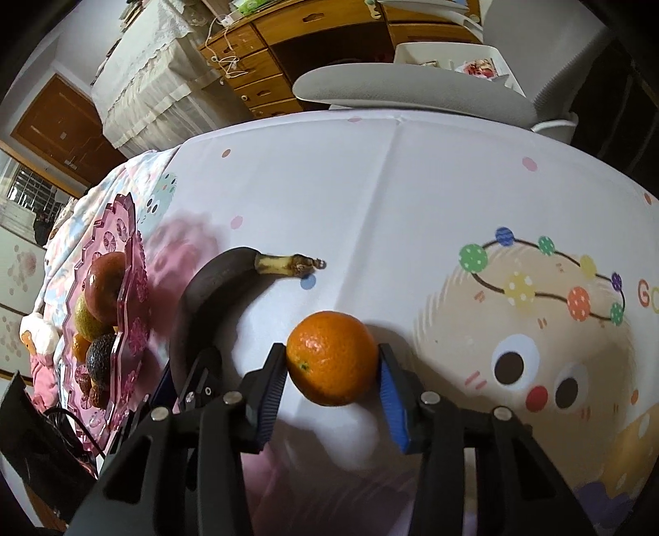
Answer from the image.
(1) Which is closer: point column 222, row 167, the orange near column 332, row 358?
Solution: The orange near column 332, row 358
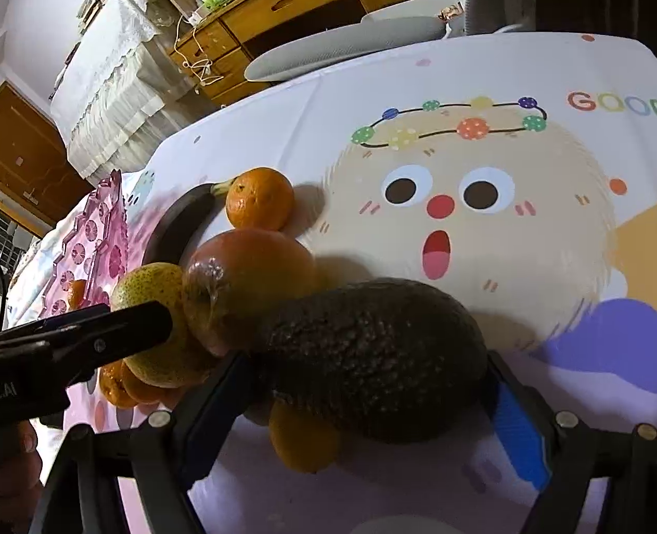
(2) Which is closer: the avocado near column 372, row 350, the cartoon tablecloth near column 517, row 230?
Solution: The avocado
